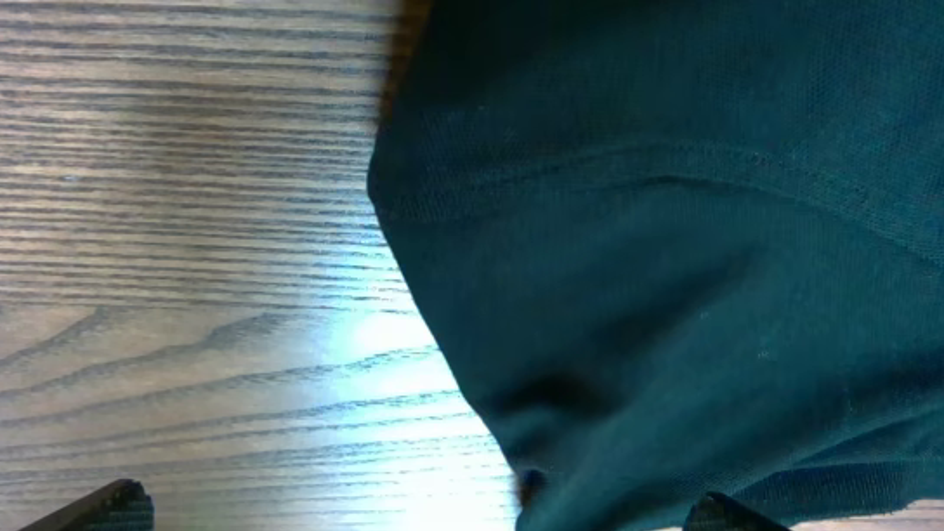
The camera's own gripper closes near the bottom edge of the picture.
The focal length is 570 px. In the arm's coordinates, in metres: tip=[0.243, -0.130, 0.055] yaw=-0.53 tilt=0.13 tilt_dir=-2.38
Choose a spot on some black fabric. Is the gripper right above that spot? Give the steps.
Black fabric: pixel (672, 172)
Spot straight below the gripper: (428, 311)
Error right in the image ≈ 0.053 m
Error up in the image ≈ 0.040 m
Image right, in the arm's axes = (cos(yaw), sin(yaw)) = (cos(-0.53), sin(-0.53)) = (0.863, -0.506)
Image up, in the arm's axes = (-sin(yaw), cos(yaw)) = (0.506, 0.863)
Move = error right · image right + error up · image up = 0.053 · (0.863, -0.506) + 0.040 · (0.506, 0.863) = (0.066, 0.008) m
New position = tip + move = (0.243, -0.130) + (0.066, 0.008) = (0.309, -0.122) m
Distance to move = √(0.066² + 0.008²) = 0.066 m
Lined up (within 0.02 m)? 0.066 ≥ 0.02, so no
